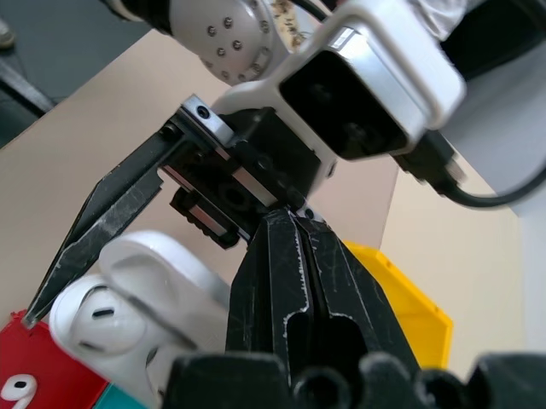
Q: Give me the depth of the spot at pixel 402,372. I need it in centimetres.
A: Roughly 5 centimetres from the viewpoint.
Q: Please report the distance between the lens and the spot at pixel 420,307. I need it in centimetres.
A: Looks like 36 centimetres.
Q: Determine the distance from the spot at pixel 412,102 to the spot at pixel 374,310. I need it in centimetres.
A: Around 7 centimetres.
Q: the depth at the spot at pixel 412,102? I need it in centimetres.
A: Looks like 10 centimetres.
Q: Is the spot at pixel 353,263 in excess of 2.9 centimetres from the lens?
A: Yes
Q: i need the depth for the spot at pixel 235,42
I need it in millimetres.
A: 190 millimetres from the camera.
